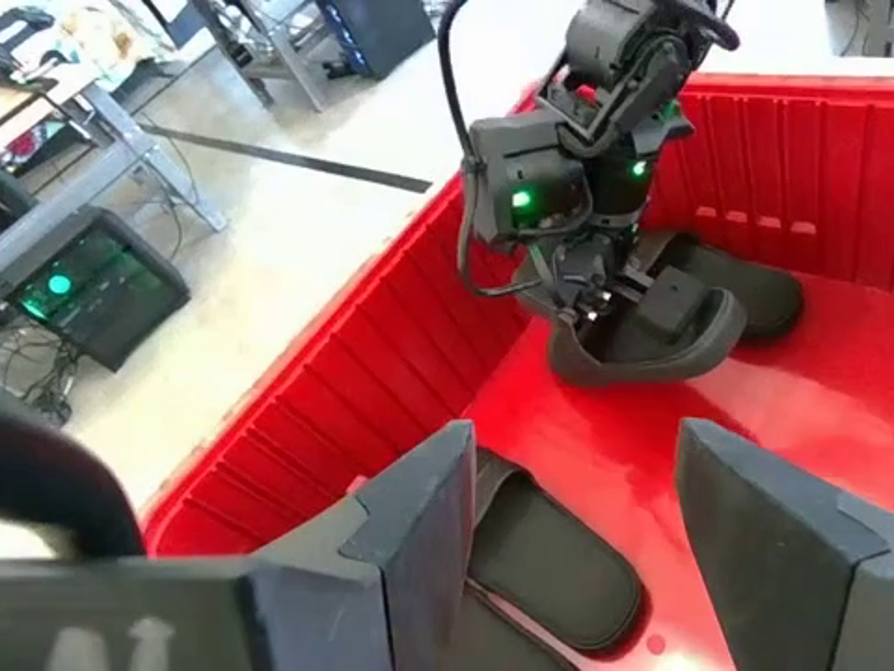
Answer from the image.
> I'd like to know the vertical offset, gripper frame, from my fingers' line to the matte black slide sandal seen at (546, 565).
280 mm down
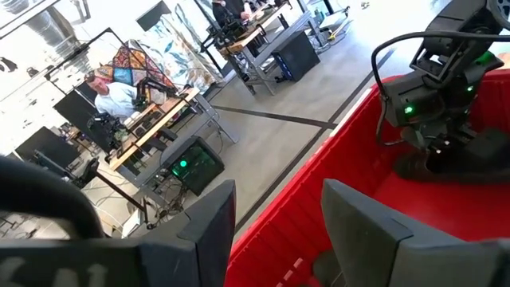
> I'd like to know the vertical offset, gripper frame, from my fingers' line to the bin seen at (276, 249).
303 mm down
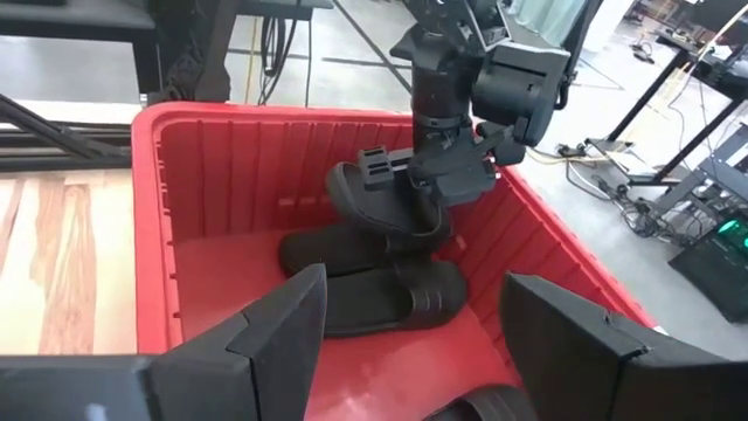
> I'd like to know the vertical offset, gripper frame, from my fingers' line to the matte black slide sandal seen at (409, 296).
221 mm down
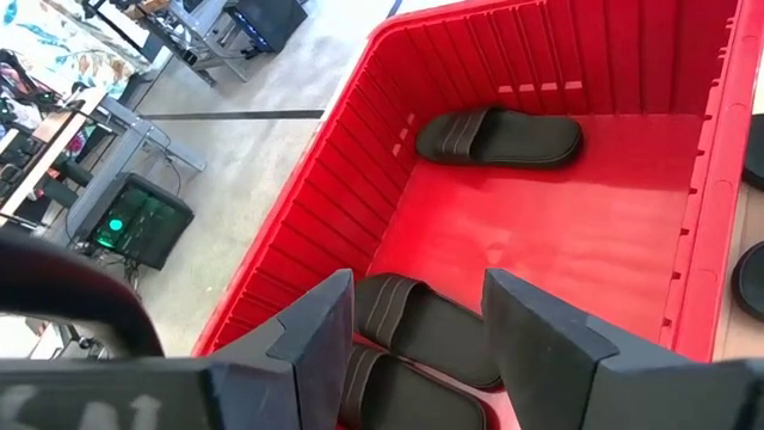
> I'd like to know the vertical offset, gripper frame, from my fingers' line to the matte black slide sandal seen at (412, 321).
247 mm down
